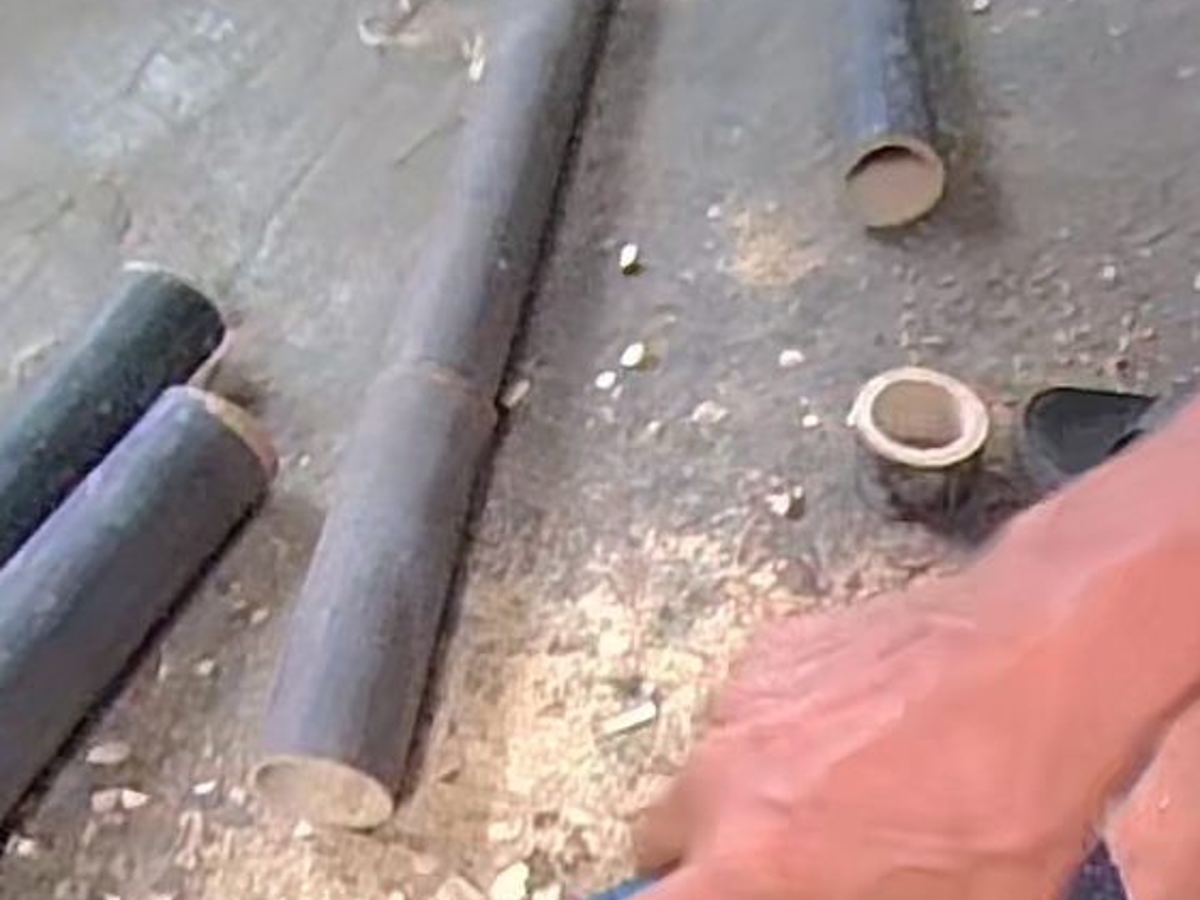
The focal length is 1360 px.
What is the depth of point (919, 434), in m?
0.771
